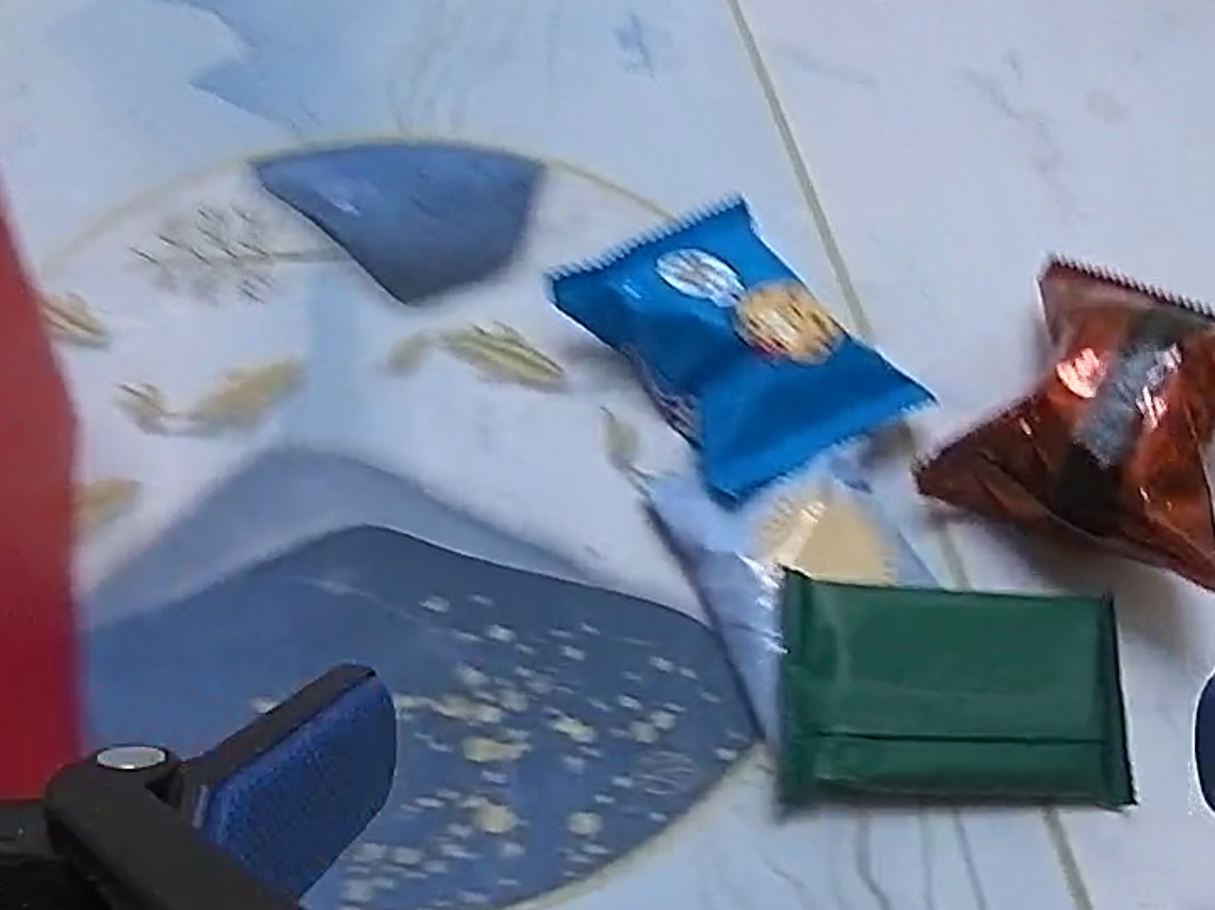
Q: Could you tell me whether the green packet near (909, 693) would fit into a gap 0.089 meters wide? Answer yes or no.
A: yes
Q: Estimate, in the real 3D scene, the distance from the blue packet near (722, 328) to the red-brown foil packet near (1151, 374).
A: approx. 0.105 meters
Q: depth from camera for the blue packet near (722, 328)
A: approx. 0.309 meters
